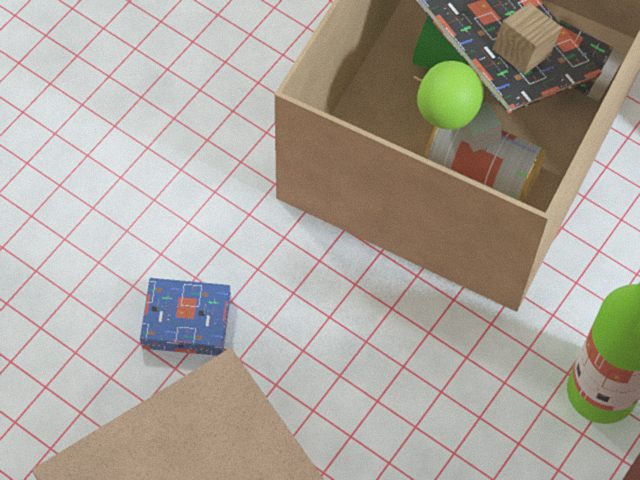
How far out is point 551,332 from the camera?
5.324ft

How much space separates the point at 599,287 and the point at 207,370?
448mm

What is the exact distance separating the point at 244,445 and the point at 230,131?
407 mm

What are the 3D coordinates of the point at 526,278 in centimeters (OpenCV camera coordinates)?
(21.6, 4.0, 155.8)

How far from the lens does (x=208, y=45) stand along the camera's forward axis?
5.853 feet

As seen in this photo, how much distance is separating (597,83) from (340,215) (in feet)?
1.109

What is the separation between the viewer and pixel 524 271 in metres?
1.547

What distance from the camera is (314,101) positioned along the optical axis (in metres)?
1.638

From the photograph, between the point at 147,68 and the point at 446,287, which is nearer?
the point at 446,287

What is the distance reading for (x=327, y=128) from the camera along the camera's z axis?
1500 mm

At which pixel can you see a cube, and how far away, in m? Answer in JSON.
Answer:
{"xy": [526, 38], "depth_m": 1.553}

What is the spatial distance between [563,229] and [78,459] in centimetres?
59.7

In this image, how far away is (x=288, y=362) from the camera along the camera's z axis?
1.601m

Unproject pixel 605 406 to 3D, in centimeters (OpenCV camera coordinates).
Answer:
(29.4, 17.1, 153.3)

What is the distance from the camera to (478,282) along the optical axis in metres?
1.619

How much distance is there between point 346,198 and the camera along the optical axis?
160.7cm

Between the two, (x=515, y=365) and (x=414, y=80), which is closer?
(x=515, y=365)

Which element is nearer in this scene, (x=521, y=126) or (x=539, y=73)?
(x=539, y=73)
